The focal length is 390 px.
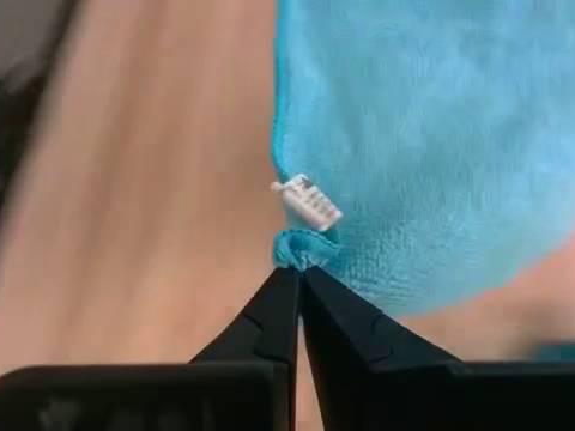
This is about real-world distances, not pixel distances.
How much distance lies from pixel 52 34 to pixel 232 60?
0.643ft

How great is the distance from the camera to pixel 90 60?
1.289ft

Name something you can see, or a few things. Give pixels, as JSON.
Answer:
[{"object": "white tag", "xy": [308, 200]}, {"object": "towel", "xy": [302, 249]}]

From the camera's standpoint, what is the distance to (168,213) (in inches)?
14.03

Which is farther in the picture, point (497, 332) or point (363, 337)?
point (497, 332)

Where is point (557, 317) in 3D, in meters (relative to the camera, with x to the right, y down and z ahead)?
(0.235, 0.089, 0.343)

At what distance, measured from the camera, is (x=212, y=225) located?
13.97 inches

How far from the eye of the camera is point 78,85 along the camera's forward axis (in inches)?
15.17

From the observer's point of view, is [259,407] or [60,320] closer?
[259,407]

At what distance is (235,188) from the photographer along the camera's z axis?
0.36m

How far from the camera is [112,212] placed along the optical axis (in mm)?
355

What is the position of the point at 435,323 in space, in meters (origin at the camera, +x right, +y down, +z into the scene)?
(0.128, 0.094, 0.339)

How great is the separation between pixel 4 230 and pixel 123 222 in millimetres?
113

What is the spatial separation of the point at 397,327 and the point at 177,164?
330 mm

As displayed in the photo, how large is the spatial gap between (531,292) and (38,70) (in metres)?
0.52

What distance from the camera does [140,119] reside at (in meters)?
0.38

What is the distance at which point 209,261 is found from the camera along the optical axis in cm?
34.7

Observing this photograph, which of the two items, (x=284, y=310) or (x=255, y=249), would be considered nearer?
(x=284, y=310)
